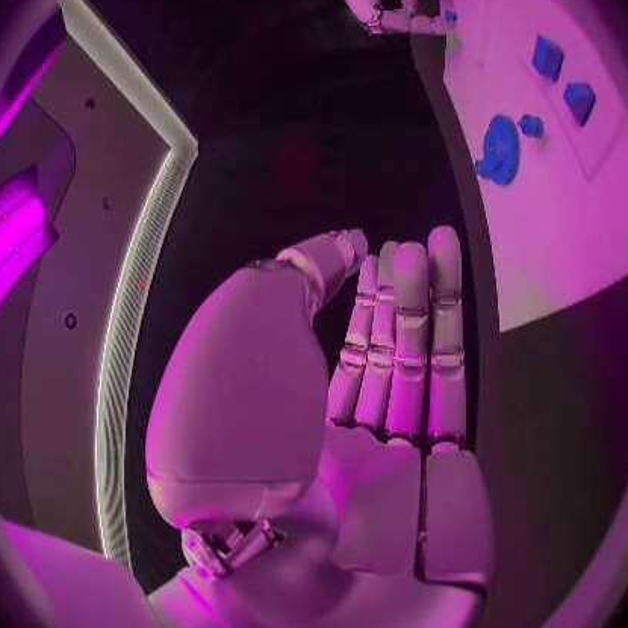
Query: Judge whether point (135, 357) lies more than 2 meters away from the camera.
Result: no
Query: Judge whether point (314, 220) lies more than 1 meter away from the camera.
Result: no
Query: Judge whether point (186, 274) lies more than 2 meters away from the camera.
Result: no
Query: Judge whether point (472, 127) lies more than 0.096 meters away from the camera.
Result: yes
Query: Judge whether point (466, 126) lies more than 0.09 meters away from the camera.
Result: yes
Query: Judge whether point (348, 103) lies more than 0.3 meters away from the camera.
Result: yes
